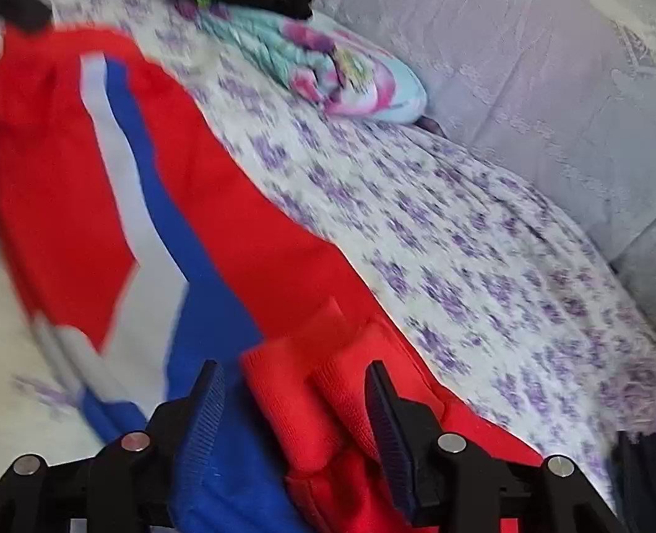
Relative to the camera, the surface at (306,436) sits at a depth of 0.125 meters.
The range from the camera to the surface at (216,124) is 0.301 meters.
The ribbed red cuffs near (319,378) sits 0.137 meters from the camera.
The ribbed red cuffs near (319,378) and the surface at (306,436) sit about 0.022 meters from each other.
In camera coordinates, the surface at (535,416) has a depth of 0.324 meters.
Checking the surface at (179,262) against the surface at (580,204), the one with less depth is the surface at (179,262).
